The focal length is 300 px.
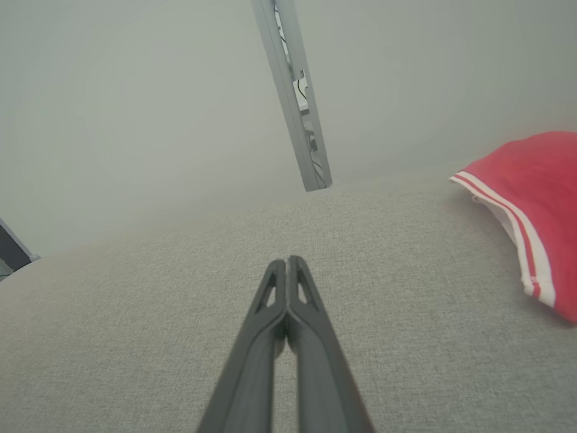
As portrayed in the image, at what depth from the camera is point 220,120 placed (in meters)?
0.671

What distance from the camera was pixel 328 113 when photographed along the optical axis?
64.7 centimetres

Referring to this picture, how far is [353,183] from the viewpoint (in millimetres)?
413

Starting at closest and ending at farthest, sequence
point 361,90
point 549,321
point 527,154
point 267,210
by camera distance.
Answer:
point 549,321, point 527,154, point 267,210, point 361,90

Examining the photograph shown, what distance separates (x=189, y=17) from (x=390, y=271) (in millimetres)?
617

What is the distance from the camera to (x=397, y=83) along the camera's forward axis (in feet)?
1.983

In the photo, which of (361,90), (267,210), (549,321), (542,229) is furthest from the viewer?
(361,90)

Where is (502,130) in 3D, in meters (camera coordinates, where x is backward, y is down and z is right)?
(-0.623, -0.176, 0.440)

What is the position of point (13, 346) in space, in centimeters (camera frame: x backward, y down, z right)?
(-28.8, 13.6, -29.1)

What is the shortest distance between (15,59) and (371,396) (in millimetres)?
930

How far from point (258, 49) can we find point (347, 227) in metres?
0.466

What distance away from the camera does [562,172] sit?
21.2cm

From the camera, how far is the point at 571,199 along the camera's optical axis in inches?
7.86

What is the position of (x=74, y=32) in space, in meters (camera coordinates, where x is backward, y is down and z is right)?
(-0.613, -0.379, -0.441)

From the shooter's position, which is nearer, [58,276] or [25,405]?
[25,405]

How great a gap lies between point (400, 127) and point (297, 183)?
25.5 centimetres

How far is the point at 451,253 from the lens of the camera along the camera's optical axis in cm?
23.1

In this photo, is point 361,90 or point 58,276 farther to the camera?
point 361,90

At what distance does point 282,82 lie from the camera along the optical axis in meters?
0.626

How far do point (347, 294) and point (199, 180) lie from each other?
606 millimetres

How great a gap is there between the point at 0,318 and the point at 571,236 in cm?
59.4

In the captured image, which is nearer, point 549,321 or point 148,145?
point 549,321

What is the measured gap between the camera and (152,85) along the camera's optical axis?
0.649 meters
